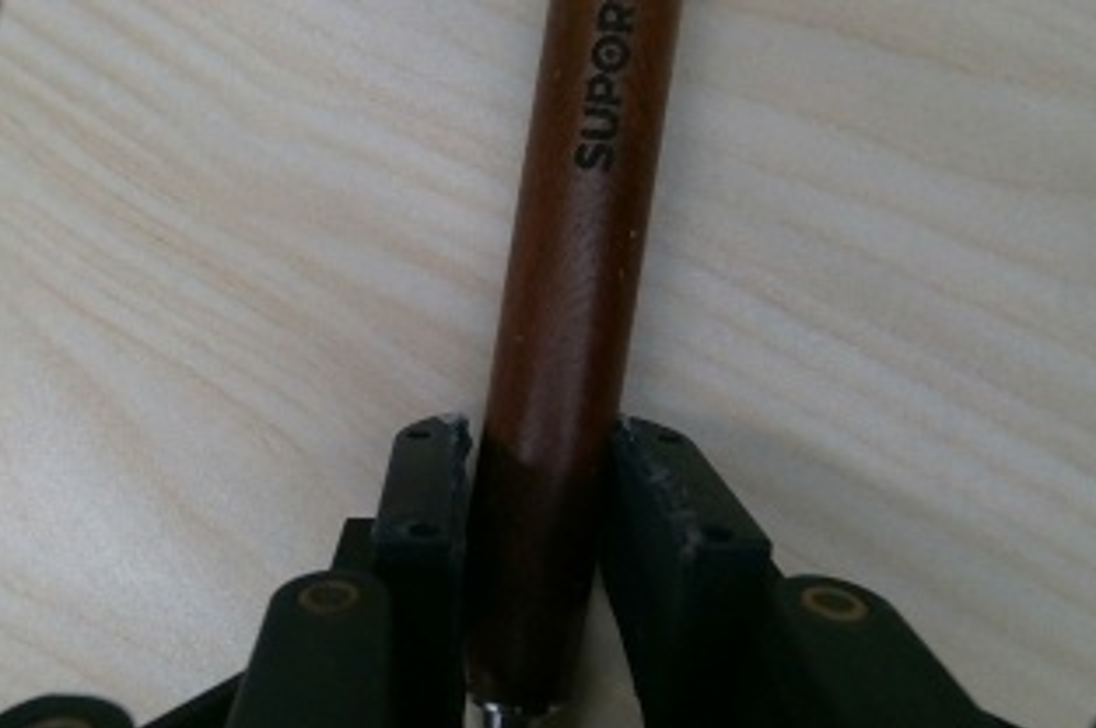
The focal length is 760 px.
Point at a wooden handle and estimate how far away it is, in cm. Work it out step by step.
Pixel: (607, 40)
Edges: (500, 339), (624, 358)
Size in pixels = √((624 - 500)² + (358 - 339)²) = 125 px
Real size ≈ 1.4 cm
Distance = focal length × real size / size in pixels = 760 × 1.4 / 125 = 8.5 cm
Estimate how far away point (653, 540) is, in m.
0.07
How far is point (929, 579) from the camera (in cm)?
10.9
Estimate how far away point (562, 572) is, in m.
0.09
